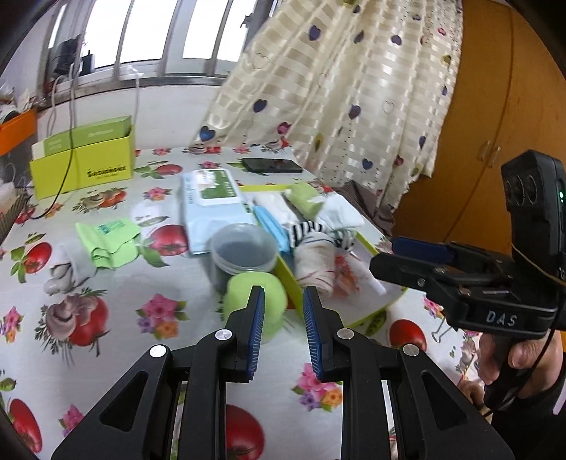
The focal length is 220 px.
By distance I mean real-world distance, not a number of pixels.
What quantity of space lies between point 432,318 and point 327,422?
23.8 cm

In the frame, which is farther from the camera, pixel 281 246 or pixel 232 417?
pixel 281 246

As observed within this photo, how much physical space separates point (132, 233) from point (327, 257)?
27.2 cm

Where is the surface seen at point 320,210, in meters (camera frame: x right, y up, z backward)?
(0.058, 0.041, -0.319)

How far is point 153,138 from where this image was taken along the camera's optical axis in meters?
0.500

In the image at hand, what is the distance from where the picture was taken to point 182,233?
11.61 inches

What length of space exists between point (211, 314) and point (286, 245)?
4.91 inches

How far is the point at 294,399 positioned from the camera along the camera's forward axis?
15.9 cm

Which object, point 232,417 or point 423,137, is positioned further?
point 423,137

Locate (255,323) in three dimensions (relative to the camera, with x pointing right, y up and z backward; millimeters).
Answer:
(-11, -37, -89)

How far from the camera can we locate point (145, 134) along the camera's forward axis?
478mm

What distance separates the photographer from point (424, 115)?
0.665 metres

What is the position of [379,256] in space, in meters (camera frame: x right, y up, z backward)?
(0.065, -0.012, -0.135)

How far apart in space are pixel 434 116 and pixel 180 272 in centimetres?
105.3

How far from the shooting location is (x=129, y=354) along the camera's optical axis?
0.148 metres

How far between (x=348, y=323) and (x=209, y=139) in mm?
582

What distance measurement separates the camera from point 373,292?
0.922 ft

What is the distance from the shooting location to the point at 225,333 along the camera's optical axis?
7.8 cm

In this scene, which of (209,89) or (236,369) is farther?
(209,89)

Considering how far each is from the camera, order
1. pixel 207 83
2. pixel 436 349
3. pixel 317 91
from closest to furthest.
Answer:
pixel 436 349 → pixel 207 83 → pixel 317 91

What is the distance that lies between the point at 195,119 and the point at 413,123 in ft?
2.732

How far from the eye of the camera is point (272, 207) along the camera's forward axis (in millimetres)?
353

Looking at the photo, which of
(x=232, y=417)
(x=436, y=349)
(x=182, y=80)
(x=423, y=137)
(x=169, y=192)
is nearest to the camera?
(x=232, y=417)
